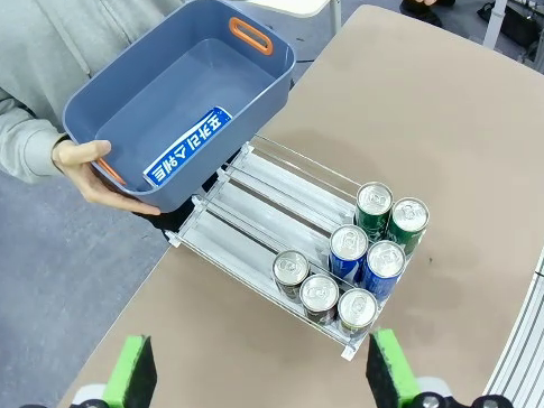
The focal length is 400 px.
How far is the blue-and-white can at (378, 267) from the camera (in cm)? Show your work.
Real size ≈ 4.9 cm
Opposite edges: (365, 261), (399, 278)
Size in the image = √((399 − 365)² + (278 − 261)²) = 38 px
Distance = focal length × real size ÷ size in the image = 400 × 4.9 ÷ 38 = 51.6 cm
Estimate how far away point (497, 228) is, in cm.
63.7
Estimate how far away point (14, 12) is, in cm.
43.1
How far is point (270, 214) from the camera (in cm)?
71.6
